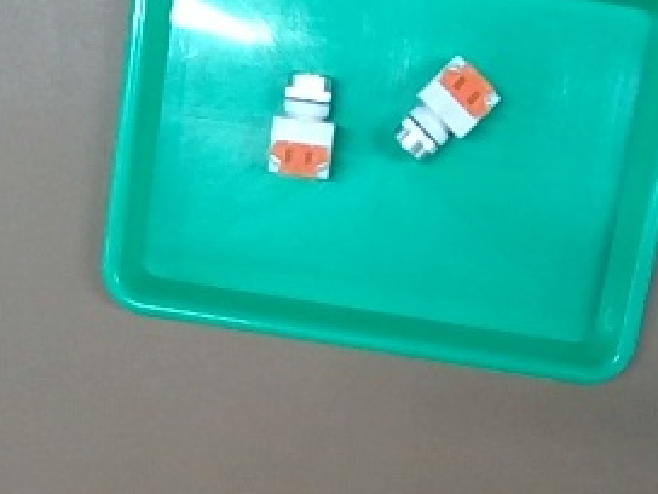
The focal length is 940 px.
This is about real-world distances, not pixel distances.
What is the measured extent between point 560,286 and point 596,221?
4.7cm

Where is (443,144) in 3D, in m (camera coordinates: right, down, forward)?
(0.072, -0.064, 0.593)

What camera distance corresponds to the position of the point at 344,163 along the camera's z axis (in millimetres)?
597

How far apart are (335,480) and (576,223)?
0.23 m

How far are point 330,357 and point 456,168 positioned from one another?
0.482ft

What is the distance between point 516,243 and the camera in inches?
23.66

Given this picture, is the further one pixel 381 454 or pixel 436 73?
pixel 381 454

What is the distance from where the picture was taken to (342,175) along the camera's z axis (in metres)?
0.60

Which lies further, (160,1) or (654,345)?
(654,345)

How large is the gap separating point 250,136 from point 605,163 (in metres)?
0.23

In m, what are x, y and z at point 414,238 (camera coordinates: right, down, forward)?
(0.055, -0.005, 0.603)

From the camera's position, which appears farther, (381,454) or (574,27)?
(381,454)

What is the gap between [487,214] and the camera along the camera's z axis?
23.58 inches

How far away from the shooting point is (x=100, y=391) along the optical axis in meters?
0.62

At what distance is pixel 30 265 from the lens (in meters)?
0.61

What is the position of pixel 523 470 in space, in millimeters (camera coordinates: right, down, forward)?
(130, 150, 624)

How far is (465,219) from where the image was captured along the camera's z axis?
0.60 metres

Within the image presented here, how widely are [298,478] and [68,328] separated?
183 mm

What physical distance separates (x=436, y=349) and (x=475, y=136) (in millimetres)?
136

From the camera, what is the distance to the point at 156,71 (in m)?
0.58

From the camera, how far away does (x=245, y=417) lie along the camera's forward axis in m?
0.62
